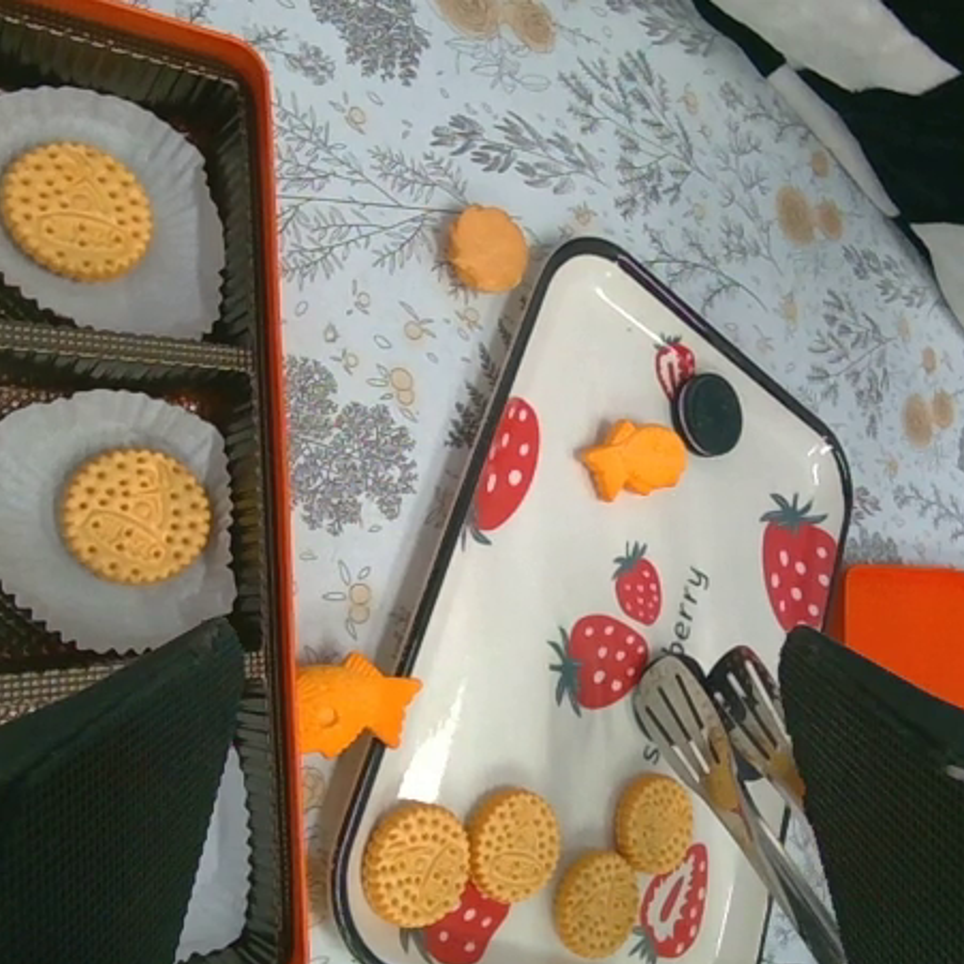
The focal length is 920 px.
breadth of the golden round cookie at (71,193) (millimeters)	47
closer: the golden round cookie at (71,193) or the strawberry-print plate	golden round cookie
